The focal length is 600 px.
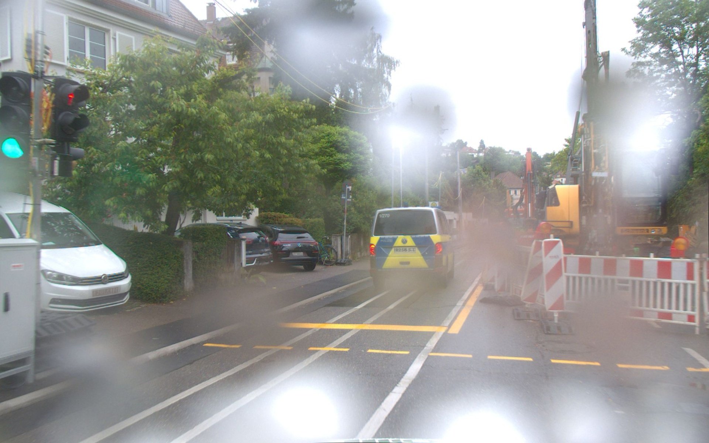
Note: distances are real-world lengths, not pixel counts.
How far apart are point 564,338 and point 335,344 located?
130 inches

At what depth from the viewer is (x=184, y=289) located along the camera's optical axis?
12.3 m

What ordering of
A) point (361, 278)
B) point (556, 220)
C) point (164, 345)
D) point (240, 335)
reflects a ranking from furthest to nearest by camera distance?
point (361, 278) → point (556, 220) → point (240, 335) → point (164, 345)

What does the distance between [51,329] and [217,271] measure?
7.48 meters

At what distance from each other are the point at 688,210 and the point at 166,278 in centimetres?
2931

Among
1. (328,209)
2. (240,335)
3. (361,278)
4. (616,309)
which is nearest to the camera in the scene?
(240,335)

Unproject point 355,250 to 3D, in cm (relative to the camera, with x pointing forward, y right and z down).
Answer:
(2566, -21, 134)

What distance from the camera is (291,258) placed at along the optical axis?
19084 mm

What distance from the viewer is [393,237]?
1392 cm

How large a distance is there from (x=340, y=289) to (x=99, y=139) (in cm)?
626

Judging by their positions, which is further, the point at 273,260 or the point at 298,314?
the point at 273,260

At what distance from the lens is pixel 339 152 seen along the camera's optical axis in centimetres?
2615

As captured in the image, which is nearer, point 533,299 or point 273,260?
point 533,299

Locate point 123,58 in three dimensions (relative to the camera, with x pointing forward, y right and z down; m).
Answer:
(10.65, -4.22, -2.72)

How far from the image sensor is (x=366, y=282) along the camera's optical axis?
1658cm

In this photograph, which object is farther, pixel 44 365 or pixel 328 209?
pixel 328 209

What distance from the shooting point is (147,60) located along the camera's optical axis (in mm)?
10884

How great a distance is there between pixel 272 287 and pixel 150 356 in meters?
7.73

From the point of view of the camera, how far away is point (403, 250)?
1384cm

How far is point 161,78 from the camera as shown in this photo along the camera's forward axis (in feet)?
37.2

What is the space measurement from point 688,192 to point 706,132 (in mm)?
8781

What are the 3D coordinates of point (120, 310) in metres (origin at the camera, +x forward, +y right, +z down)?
(10.52, -4.23, 1.56)

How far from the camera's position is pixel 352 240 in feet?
82.1
